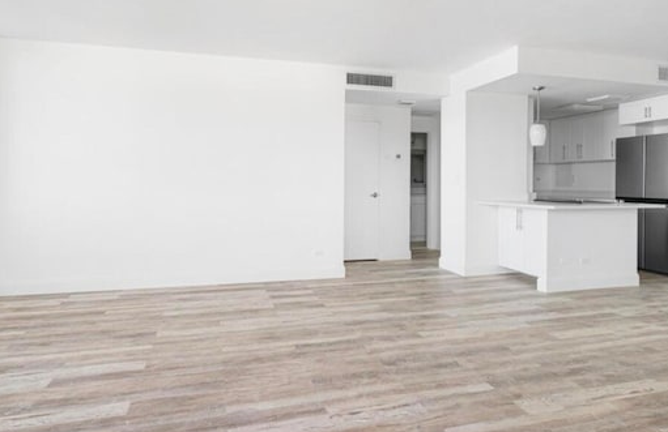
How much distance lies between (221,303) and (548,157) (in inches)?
292

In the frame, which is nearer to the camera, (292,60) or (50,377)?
(50,377)

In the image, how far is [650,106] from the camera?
6264mm

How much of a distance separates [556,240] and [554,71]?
1904 millimetres

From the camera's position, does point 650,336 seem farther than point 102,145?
No

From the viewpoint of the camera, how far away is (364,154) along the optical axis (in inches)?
283

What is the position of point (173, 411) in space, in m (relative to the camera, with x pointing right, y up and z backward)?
(-0.82, -1.00, -2.41)

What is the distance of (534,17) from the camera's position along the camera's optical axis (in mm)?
3888

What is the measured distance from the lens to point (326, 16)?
399cm

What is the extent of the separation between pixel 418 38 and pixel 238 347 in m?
3.41

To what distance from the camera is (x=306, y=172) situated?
5711 mm

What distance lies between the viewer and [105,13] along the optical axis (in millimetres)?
4065

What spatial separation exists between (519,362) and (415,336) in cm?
81

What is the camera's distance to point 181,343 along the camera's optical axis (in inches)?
135

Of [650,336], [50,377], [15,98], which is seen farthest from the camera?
[15,98]

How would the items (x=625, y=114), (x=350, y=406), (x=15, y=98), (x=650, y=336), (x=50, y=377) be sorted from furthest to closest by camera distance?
(x=625, y=114), (x=15, y=98), (x=650, y=336), (x=50, y=377), (x=350, y=406)

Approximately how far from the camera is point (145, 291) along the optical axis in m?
5.11

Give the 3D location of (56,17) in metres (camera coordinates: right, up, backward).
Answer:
(-2.53, 1.82, -4.18)

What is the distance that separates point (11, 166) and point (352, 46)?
12.6 ft

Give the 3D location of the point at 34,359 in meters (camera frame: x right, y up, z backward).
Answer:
(-2.00, -0.96, -3.17)

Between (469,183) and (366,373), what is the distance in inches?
149

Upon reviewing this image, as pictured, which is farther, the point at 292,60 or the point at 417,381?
the point at 292,60

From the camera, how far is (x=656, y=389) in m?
2.58
